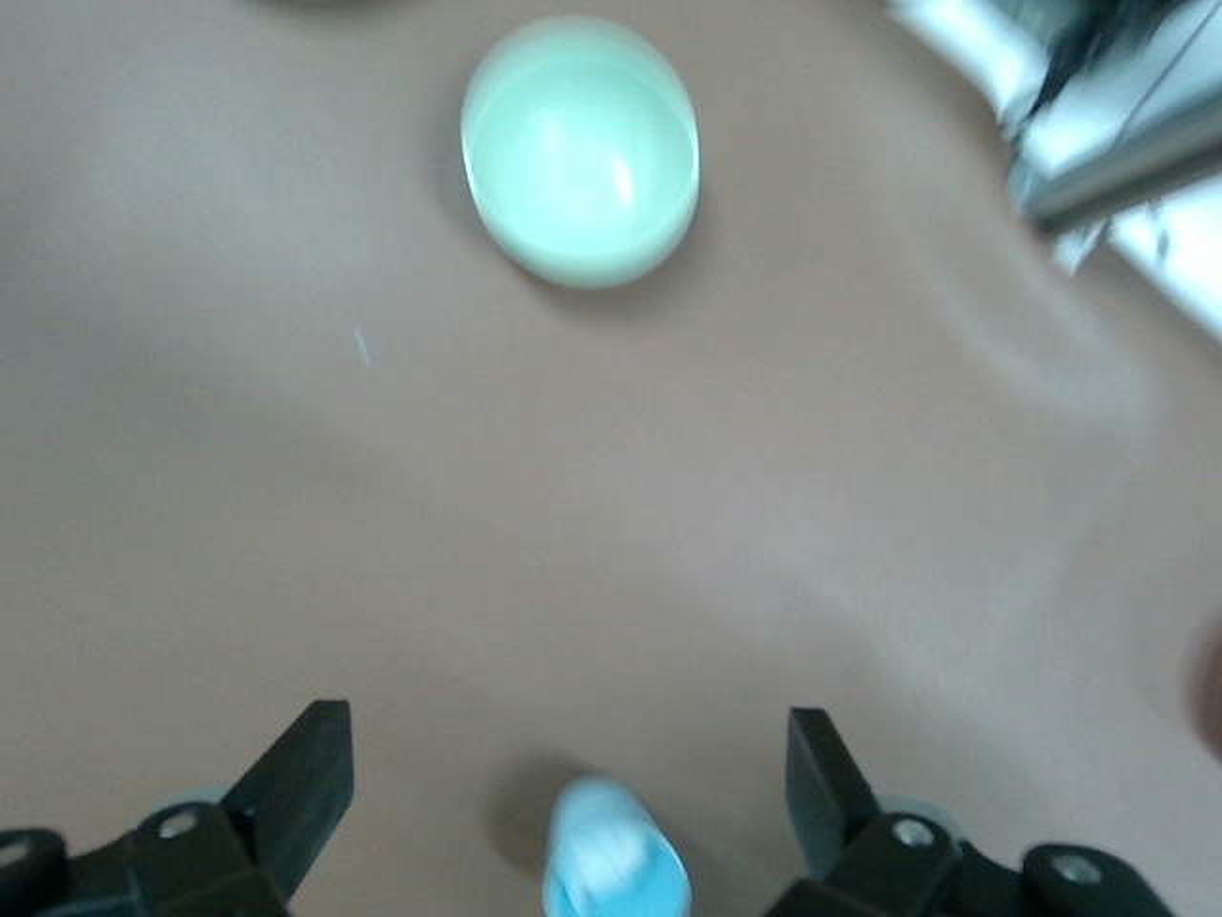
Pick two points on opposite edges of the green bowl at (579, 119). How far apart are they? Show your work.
Actual size ~ 13.4 cm
Edges: (464, 152), (697, 152)
Apparent size = 697 - 464 = 233 px
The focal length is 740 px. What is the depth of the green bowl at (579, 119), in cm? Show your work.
Depth = focal length * actual size / apparent size = 740 * 13.4 / 233 = 42.6 cm
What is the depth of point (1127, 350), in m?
0.527
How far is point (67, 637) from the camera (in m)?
0.432
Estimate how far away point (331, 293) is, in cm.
45.0
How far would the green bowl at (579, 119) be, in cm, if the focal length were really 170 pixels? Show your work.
Depth = focal length * actual size / apparent size = 170 * 13.4 / 233 = 9.8 cm
